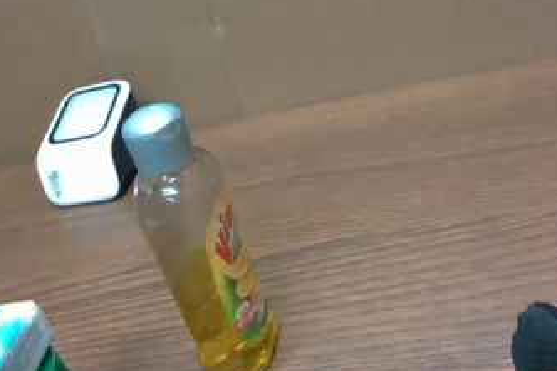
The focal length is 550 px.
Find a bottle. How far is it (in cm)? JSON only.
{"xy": [187, 220], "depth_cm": 27.4}
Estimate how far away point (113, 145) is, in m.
0.547
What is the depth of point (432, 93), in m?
0.579
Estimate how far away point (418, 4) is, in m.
0.572
